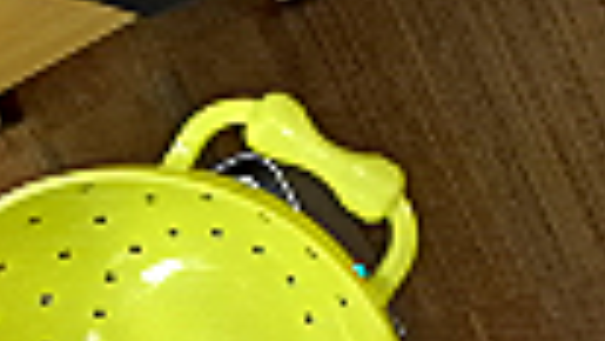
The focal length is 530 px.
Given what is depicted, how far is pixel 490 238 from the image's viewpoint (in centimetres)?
85.5

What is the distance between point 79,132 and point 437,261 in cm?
73.1

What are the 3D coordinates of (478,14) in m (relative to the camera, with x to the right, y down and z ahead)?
(0.270, -0.238, 0.813)

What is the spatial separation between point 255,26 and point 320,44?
0.390 feet

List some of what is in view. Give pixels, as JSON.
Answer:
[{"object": "looped handle", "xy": [320, 167]}]

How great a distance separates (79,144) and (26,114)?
0.445ft

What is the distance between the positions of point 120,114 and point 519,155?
2.379 ft

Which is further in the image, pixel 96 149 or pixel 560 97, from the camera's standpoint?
pixel 96 149

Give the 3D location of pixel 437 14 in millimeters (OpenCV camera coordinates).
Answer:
(211, -243, 832)

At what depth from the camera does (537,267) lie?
837 millimetres

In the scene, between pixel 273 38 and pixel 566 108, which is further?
pixel 273 38

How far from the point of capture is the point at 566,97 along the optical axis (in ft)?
2.596

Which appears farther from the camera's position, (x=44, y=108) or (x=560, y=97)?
(x=44, y=108)

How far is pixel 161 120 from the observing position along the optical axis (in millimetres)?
1008

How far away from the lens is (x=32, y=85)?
108.4 cm

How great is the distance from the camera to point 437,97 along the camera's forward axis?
2.783ft

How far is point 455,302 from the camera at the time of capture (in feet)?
2.910

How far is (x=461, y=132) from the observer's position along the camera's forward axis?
84.5 cm
